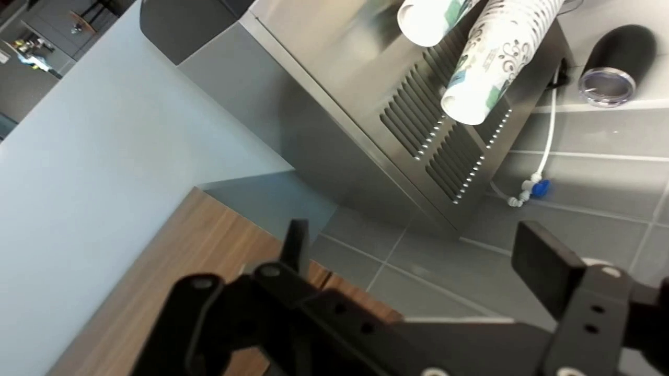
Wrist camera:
If I'm looking through this camera, how far away is the spot at pixel [444, 73]? Reply in plain English. About 22.3 inches.
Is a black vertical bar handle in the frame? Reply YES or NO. NO
Find the black tumbler. Give the pixel, then the depth in inches. Write "not visible" for anything that's not in the picture. [621, 55], 23.9 inches
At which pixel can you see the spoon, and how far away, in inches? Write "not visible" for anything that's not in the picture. not visible
What's the z-distance of the steel machine at [360, 94] from the camera? Reply in plain English. Write "not visible" for anything that's not in the picture. Depth: 19.4 inches.
